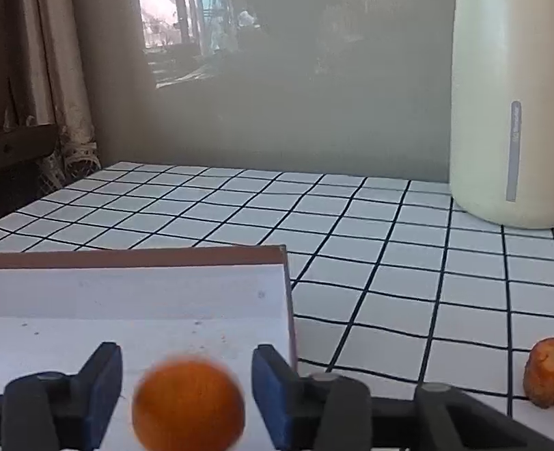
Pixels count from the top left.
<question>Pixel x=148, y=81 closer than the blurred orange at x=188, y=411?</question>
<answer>Nope</answer>
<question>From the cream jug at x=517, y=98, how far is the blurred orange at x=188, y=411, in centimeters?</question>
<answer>35.1 cm</answer>
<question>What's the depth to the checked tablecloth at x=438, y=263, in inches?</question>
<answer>13.9 in</answer>
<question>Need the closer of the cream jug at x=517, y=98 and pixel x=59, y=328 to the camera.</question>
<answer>Pixel x=59, y=328</answer>
